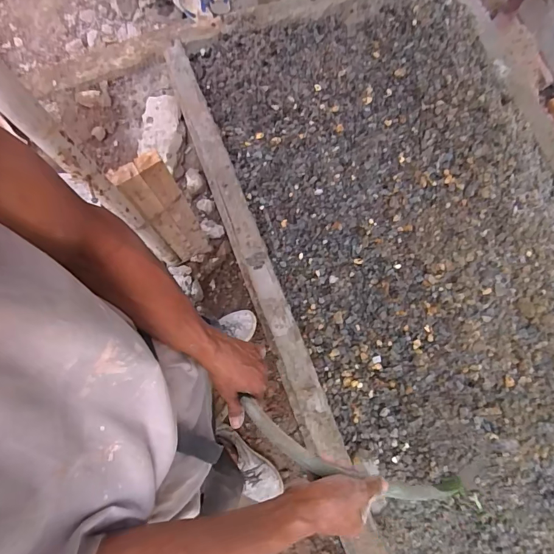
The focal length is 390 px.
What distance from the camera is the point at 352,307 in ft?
3.841

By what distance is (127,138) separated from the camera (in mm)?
1525

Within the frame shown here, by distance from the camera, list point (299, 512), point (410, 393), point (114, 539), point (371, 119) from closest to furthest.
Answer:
1. point (114, 539)
2. point (299, 512)
3. point (410, 393)
4. point (371, 119)

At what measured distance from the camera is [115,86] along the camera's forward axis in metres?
1.576

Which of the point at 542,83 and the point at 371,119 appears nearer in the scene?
the point at 371,119

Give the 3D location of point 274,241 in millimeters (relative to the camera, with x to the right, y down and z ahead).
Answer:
(-7, -112, 1238)

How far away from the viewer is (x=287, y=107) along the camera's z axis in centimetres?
134.5

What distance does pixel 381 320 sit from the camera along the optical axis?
1164mm

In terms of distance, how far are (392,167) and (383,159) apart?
0.040m

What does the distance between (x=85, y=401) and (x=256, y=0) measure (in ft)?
5.296

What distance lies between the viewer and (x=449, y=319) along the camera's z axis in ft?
3.795

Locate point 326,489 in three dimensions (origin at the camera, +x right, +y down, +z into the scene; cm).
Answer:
(5.1, 22.0, 40.9)

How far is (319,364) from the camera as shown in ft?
3.733

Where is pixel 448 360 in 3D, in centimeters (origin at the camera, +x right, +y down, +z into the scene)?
(49.4, 24.1, 113.7)

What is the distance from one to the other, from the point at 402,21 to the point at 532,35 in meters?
0.596

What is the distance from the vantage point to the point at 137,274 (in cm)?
37.0

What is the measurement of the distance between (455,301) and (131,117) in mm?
1366

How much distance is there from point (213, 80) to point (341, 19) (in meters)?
0.521

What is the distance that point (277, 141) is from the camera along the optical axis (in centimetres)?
128.0

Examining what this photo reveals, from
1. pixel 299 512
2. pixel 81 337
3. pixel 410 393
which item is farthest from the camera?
pixel 410 393

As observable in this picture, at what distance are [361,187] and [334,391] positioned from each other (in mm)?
630

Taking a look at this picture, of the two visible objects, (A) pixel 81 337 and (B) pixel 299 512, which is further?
(B) pixel 299 512

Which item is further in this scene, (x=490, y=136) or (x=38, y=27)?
(x=38, y=27)
